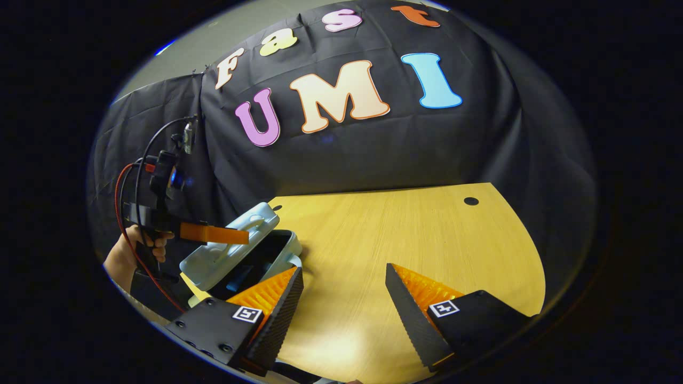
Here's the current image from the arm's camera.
(1) Need depth of the spot at (x=457, y=201) from the camera. [cm] Round it.
Solution: 53 centimeters.
(2) For the spot at (x=332, y=104) and the spot at (x=440, y=248), how much farther from the camera is the first? [cm] Round it.
Solution: 25 centimeters.
(3) Does the spot at (x=427, y=173) fall at a range of less than 40 centimeters from the camera?
Solution: No.
